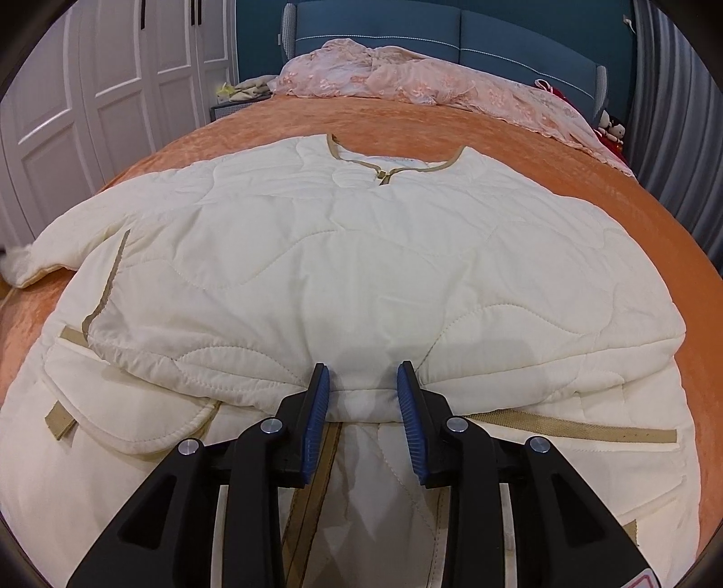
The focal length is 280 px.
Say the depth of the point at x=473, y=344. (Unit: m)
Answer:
Approx. 0.120 m.
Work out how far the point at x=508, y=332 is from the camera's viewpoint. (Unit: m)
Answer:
Approx. 0.122 m.
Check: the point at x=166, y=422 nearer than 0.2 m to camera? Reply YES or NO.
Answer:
YES.
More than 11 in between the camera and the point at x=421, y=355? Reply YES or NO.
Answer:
NO.
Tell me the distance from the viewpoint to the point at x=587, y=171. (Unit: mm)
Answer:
Approx. 527 mm.
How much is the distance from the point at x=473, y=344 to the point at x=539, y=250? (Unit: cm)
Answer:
Approx. 9.9 cm.
